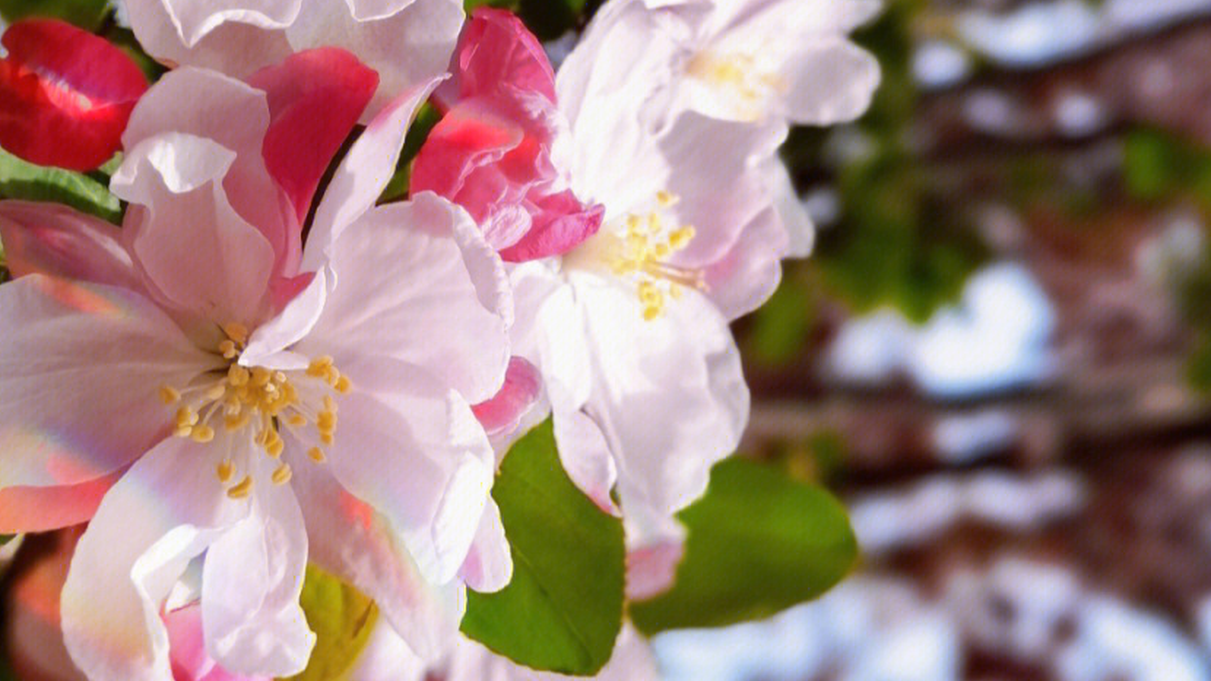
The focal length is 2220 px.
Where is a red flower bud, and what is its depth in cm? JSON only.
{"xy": [57, 92], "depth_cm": 15.2}
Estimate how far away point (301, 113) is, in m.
0.15
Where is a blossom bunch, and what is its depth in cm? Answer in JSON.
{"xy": [384, 100], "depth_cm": 15.3}
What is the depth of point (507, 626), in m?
0.17
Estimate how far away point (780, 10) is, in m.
0.20
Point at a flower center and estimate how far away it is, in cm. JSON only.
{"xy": [259, 412], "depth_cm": 15.7}
